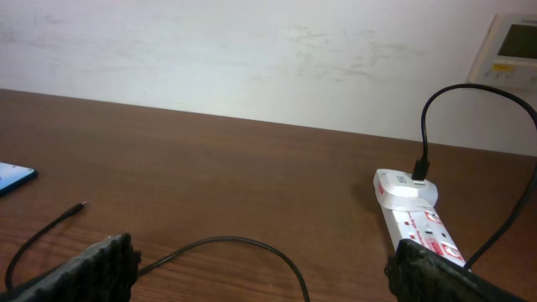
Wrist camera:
1. How far does the camera sit from the phone, in inches?
14.7 inches from the camera.
2. gripper to the phone: go left or go right?
Left.
